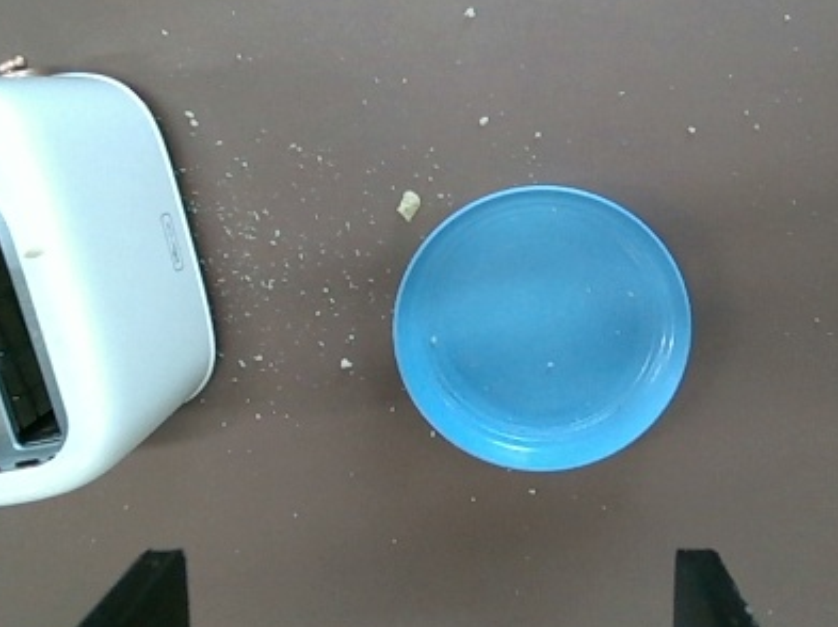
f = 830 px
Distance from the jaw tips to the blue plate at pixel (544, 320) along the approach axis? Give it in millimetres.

400 mm

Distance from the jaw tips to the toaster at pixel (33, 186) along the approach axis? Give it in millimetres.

243 mm

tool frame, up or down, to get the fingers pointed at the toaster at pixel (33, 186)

Up

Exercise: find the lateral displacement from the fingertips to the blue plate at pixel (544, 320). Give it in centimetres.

Right by 4.9 cm

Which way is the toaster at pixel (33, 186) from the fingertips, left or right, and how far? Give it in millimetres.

Left by 212 mm

